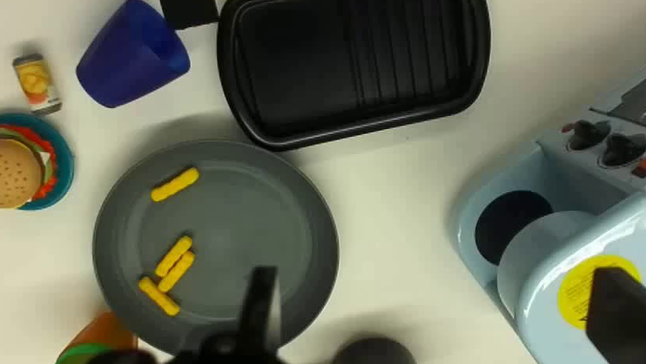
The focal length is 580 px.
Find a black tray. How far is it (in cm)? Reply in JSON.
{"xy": [354, 42], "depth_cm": 55.8}
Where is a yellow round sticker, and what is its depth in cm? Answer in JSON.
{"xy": [574, 290], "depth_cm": 43.9}
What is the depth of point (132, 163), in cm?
58.9
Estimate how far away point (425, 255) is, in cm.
65.2
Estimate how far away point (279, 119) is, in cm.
57.8
